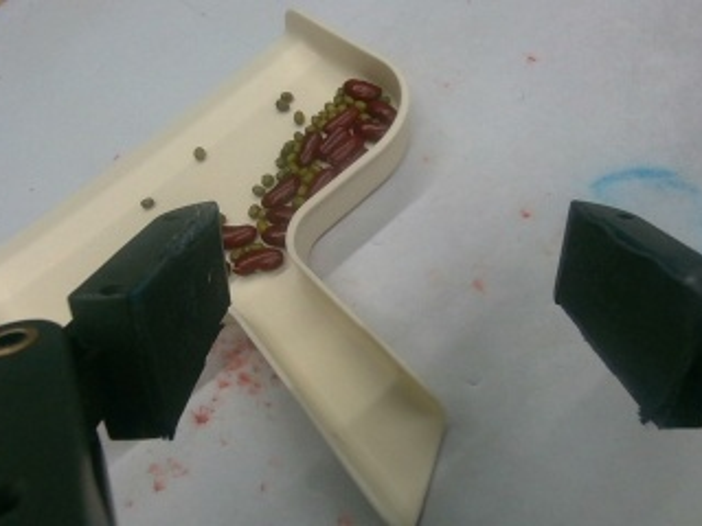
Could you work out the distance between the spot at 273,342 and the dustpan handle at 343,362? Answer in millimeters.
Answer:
25 mm.
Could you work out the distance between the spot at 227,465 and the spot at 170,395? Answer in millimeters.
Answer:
68 mm.
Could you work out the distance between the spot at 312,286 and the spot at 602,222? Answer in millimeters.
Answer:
92 mm.
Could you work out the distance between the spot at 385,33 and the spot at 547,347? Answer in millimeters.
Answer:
155 mm.
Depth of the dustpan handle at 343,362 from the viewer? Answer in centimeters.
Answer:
14.3 cm.
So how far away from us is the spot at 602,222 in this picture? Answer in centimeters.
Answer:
9.1 cm.
